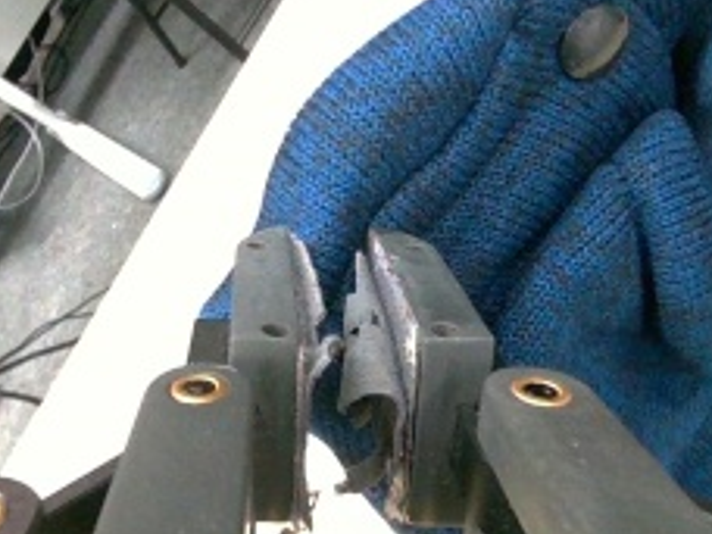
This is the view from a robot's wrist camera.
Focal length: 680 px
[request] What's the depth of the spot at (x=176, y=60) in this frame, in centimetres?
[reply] Somewhere near 145 centimetres.
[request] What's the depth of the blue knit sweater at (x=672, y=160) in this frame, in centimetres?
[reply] Somewhere near 11 centimetres.
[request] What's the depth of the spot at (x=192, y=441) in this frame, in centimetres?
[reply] Somewhere near 6 centimetres.
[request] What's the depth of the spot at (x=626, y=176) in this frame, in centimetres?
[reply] Somewhere near 11 centimetres.
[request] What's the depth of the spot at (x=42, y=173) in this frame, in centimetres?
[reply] Somewhere near 161 centimetres.
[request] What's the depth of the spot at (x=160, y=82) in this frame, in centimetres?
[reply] Somewhere near 151 centimetres.
